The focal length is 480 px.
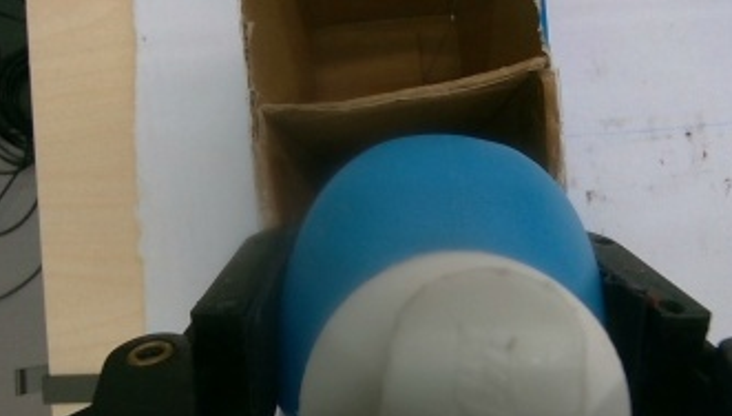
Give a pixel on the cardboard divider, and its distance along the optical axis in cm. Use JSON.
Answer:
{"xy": [403, 94], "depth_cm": 15.7}

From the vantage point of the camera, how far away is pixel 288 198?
182 mm

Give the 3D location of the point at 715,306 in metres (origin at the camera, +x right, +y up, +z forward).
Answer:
(0.229, -0.065, 0.304)

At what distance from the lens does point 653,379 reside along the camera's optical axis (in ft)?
0.237

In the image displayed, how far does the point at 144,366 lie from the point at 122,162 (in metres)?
0.323

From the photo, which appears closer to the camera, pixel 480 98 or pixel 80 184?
pixel 480 98

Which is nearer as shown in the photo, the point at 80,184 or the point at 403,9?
the point at 403,9

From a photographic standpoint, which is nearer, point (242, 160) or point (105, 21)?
point (242, 160)

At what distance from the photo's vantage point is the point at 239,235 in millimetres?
330

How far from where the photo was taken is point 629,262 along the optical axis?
0.089m

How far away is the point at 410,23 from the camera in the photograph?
32.3 centimetres

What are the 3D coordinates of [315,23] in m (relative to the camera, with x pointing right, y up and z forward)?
(-0.032, 0.119, 0.315)

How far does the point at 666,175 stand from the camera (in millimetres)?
310

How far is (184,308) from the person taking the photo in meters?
0.334

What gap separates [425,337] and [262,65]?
14.2cm

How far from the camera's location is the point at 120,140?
351 mm

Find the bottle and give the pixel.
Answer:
[441, 222]

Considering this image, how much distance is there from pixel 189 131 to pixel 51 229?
0.127m

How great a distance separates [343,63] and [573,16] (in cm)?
15.6
